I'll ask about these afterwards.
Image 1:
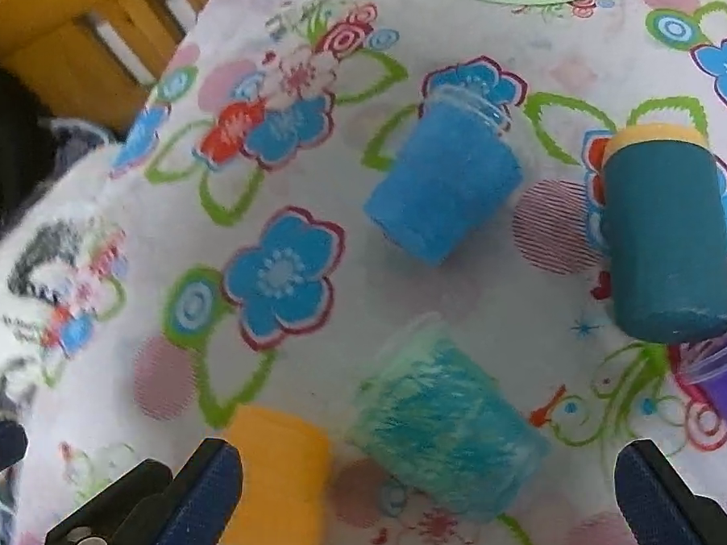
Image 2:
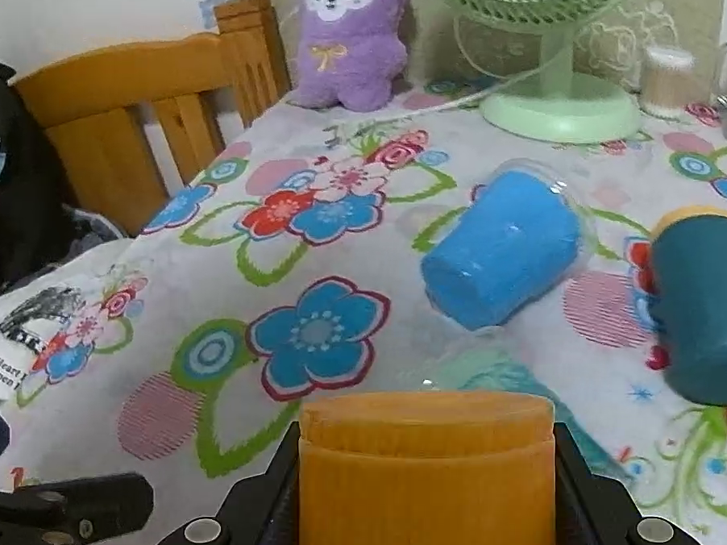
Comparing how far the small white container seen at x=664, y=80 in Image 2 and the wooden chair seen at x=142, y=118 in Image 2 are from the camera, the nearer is the small white container.
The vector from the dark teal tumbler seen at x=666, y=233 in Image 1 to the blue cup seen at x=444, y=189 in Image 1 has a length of eleven centimetres.
